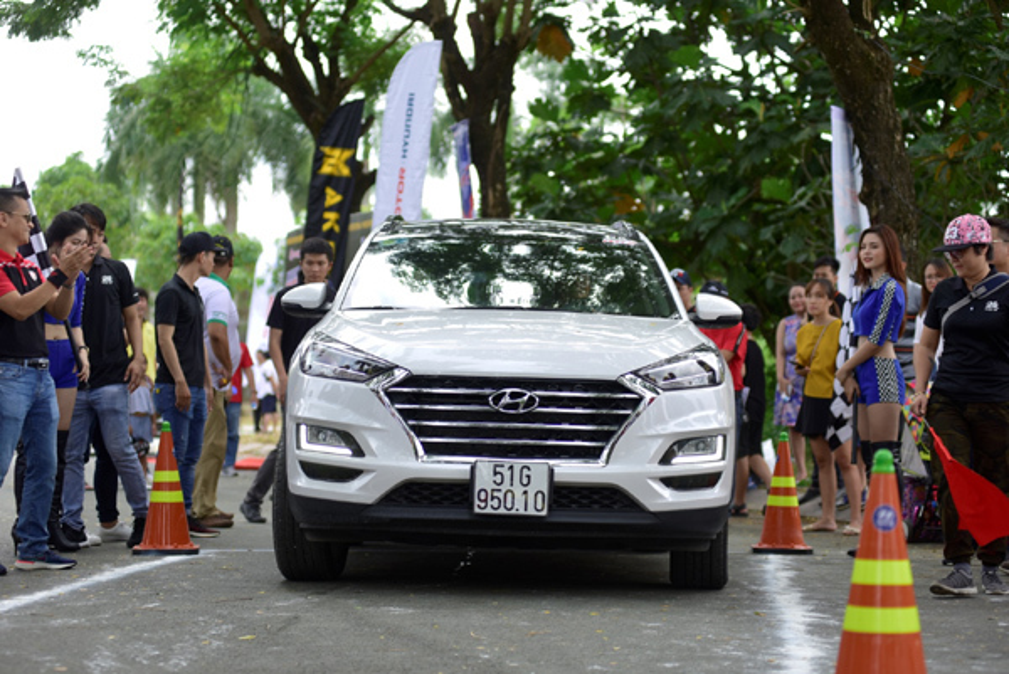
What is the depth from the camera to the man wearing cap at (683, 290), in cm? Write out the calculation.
Opposite edges: (674, 268), (693, 311)
True span parallel to the image plane ≈ 39.7 cm
Span in the image = √((693 − 674)² + (311 − 268)²) = 47 px
Focal length ≈ 1490 px
Distance from the camera = focal length × true span / span in the image = 1490 × 39.7 / 47 = 1258.6 cm
